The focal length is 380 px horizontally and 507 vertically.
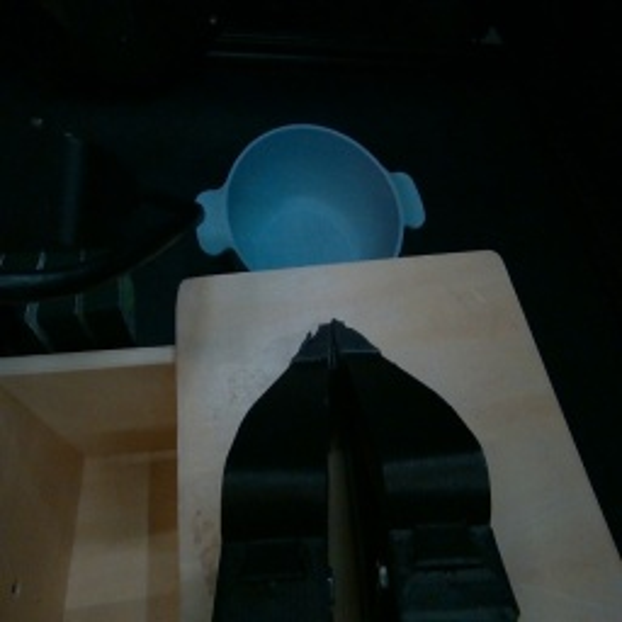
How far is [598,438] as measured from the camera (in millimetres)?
269

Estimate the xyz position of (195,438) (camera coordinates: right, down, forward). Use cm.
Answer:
(-3.6, 2.9, 11.8)

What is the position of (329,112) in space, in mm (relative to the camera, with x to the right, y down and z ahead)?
(18, -148, 376)

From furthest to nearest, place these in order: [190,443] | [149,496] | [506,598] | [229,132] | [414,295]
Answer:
1. [229,132]
2. [149,496]
3. [414,295]
4. [190,443]
5. [506,598]

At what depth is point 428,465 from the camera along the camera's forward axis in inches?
2.89

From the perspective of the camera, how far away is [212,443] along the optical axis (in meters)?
0.119

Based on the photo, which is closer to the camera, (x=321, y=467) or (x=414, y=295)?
(x=321, y=467)

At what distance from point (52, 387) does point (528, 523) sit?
6.76 inches

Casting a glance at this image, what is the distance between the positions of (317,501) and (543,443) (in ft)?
0.345

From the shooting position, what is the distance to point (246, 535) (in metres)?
0.071

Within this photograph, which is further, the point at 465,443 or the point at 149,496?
the point at 149,496

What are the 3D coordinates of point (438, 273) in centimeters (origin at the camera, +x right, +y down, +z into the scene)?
(5.3, -1.2, 15.8)

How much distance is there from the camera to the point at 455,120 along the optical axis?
15.68 inches

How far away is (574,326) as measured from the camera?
30.7 centimetres

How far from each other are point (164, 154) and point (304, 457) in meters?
0.297

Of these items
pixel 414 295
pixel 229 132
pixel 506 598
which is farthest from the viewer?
pixel 229 132

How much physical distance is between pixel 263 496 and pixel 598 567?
11.9 cm

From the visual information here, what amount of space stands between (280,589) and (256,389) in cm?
6.5

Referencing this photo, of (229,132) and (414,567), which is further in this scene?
(229,132)

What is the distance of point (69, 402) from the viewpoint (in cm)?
15.1

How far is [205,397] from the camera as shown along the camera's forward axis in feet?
0.406

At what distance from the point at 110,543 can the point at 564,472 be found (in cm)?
20.5

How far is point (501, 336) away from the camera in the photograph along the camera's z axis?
151 millimetres
